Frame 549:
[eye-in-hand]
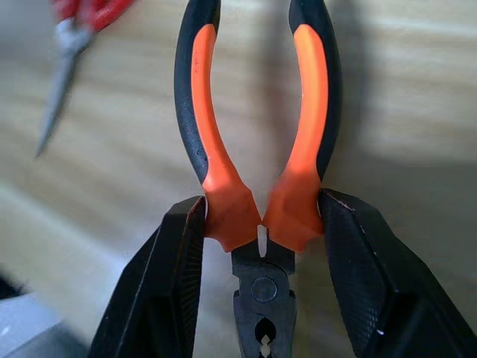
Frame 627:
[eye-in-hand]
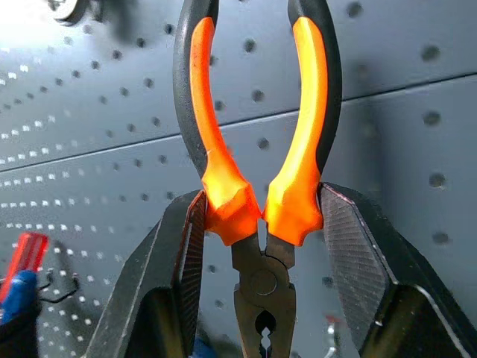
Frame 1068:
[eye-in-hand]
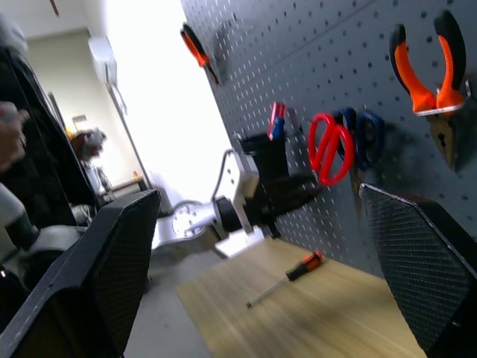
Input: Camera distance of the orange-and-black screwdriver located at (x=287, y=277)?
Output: 0.587 metres.
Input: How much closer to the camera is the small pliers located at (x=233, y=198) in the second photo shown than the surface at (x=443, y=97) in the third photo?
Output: 0.157 metres.
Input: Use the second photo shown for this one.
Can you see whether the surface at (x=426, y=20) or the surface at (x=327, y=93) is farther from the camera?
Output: The surface at (x=426, y=20).
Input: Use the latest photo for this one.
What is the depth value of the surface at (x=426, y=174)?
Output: 0.328 metres.
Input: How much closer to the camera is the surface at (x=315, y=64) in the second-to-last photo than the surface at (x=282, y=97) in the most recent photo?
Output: 0.419 metres.
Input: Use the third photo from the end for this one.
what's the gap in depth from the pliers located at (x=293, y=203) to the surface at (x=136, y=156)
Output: 0.066 metres.
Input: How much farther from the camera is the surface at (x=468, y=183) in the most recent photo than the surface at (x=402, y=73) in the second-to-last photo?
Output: 0.166 metres.
